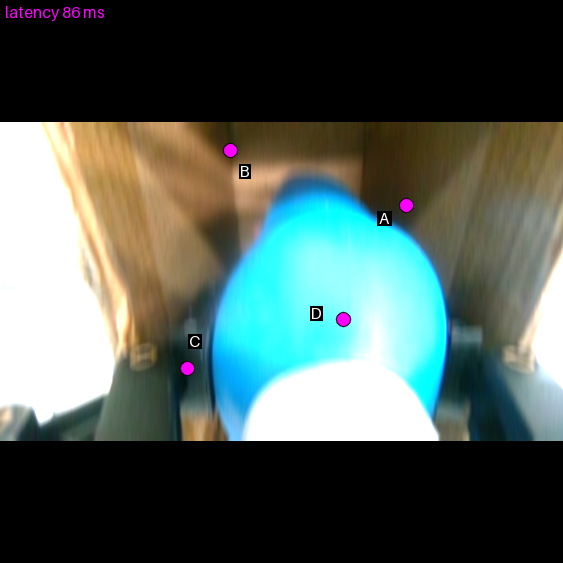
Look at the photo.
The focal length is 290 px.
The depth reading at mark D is 6.2 centimeters.
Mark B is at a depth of 19.1 centimeters.
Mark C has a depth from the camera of 7.2 centimeters.
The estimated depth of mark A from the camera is 12.7 centimeters.
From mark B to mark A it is 12.2 centimeters.
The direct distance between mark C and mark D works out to 4.0 centimeters.
